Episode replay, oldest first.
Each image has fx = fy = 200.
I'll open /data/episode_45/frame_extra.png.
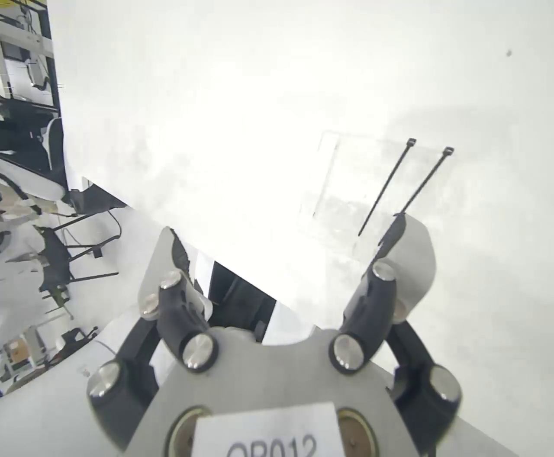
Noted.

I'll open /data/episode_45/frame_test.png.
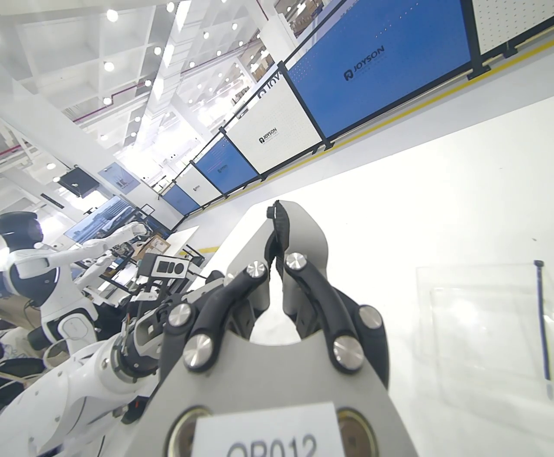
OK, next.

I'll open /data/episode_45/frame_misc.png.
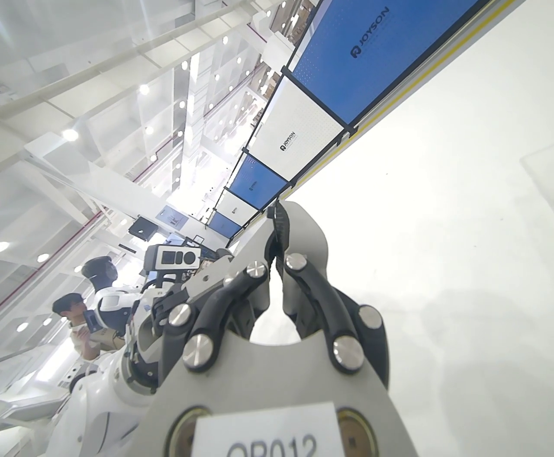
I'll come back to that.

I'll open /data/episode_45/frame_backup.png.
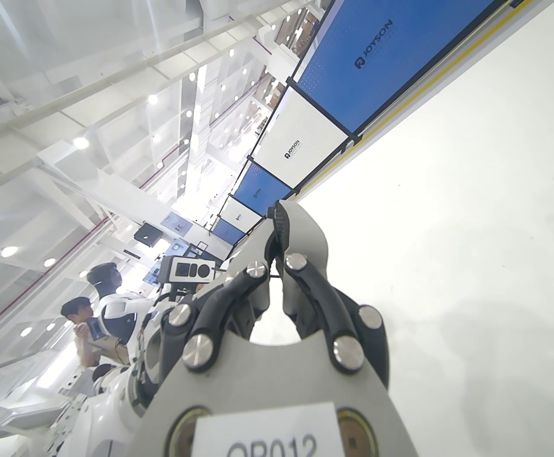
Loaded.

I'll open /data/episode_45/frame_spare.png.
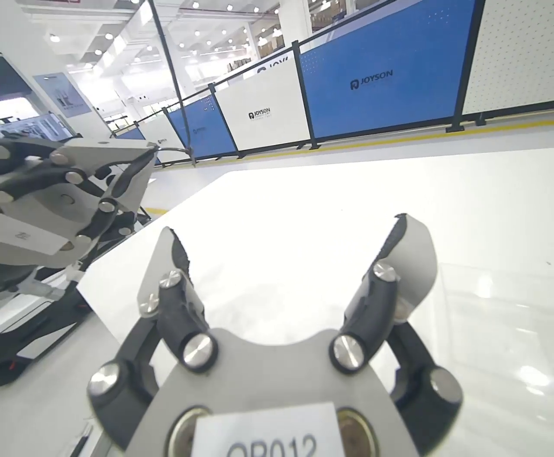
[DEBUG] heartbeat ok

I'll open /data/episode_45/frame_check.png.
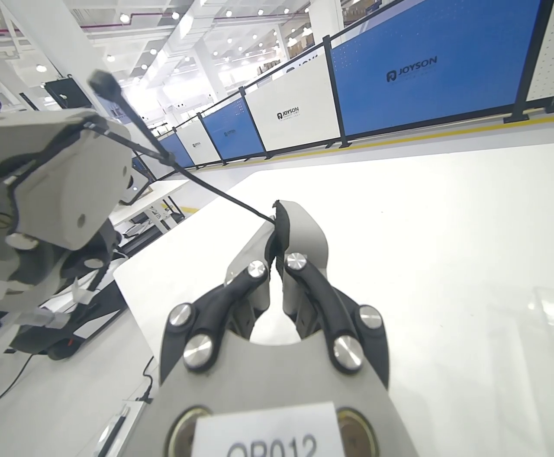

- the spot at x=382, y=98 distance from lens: 160 cm
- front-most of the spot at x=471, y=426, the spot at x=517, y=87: the spot at x=471, y=426
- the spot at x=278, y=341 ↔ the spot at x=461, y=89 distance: 186 cm
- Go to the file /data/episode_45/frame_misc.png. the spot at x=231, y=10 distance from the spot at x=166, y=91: 223 cm
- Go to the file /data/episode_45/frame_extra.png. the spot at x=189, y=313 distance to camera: 7 cm
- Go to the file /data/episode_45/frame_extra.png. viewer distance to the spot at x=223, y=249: 32 cm
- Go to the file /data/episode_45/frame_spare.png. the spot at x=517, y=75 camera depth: 114 cm
